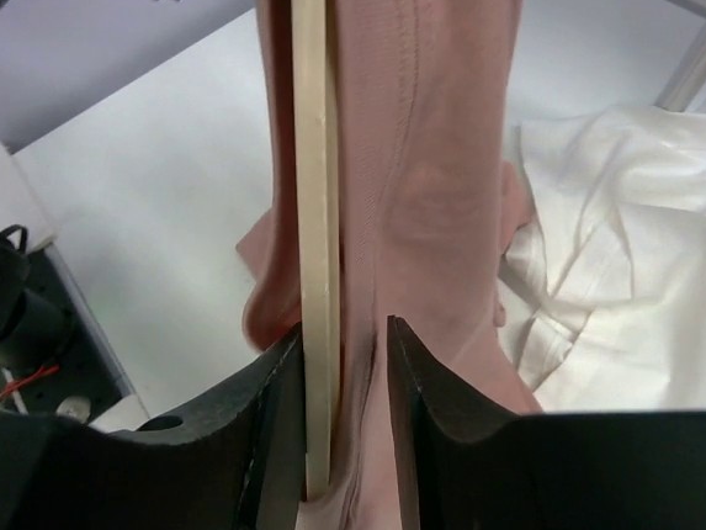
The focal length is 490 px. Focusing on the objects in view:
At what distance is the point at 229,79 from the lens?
1.939 ft

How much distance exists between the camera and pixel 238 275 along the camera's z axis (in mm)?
461

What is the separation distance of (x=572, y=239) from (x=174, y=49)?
547 millimetres

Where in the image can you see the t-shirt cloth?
(445, 153)

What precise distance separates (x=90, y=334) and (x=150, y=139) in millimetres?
235

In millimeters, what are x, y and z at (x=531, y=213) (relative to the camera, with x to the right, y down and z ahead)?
(150, -43, 404)

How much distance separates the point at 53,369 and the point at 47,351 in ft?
0.056

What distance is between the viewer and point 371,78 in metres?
0.112

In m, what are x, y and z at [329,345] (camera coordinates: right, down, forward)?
(-0.006, 0.020, 0.120)

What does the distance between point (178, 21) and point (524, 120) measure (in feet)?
1.461

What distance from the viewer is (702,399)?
324mm

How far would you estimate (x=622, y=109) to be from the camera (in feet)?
1.366

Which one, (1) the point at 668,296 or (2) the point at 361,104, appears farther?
(1) the point at 668,296

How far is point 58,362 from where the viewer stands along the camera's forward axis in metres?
0.435

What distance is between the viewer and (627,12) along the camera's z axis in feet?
1.777

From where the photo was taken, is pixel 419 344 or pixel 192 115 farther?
pixel 192 115

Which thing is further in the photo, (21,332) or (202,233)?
(202,233)

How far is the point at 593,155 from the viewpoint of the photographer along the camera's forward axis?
416 mm
